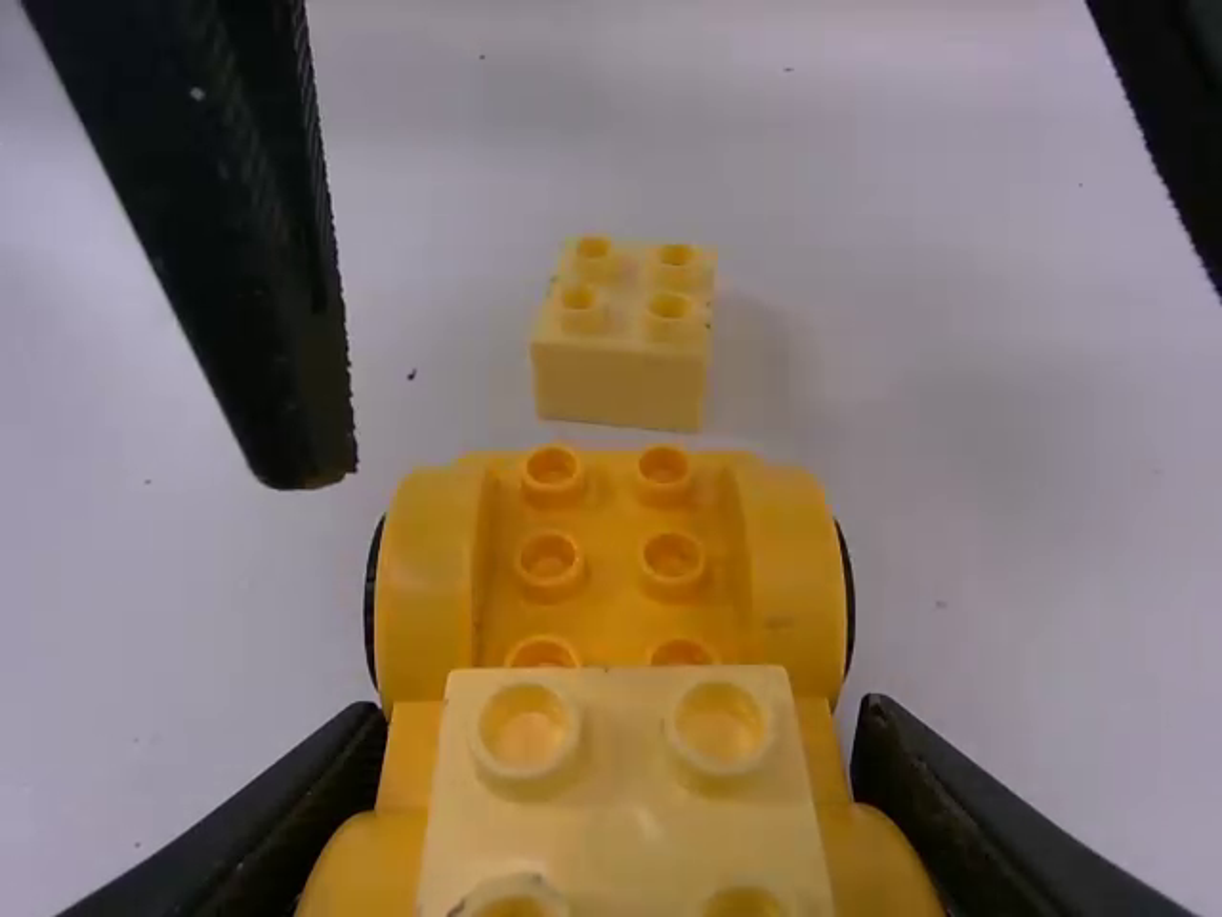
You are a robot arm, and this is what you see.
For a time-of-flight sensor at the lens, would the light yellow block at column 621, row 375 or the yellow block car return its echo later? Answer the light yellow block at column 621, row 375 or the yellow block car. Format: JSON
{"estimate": "the light yellow block"}

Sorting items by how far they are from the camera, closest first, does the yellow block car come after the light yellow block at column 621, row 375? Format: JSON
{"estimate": "no"}

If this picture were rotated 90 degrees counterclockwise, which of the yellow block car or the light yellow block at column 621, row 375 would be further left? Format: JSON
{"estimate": "the light yellow block"}

